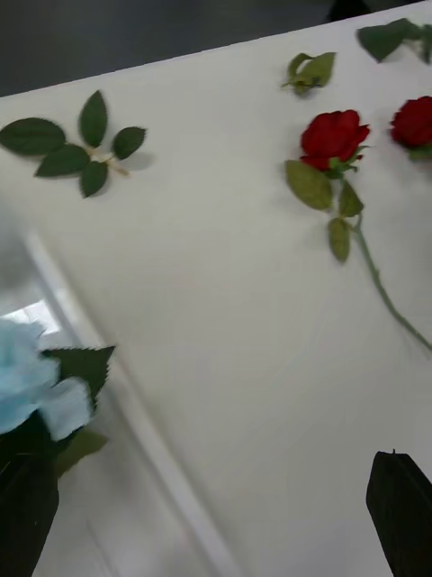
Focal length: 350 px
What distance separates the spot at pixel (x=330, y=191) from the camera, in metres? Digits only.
0.437
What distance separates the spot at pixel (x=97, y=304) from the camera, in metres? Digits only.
0.324
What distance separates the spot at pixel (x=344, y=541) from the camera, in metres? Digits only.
0.295
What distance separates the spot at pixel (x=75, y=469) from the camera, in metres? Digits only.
0.261
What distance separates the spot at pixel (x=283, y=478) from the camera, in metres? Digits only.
0.303
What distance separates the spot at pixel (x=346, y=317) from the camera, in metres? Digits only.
0.386
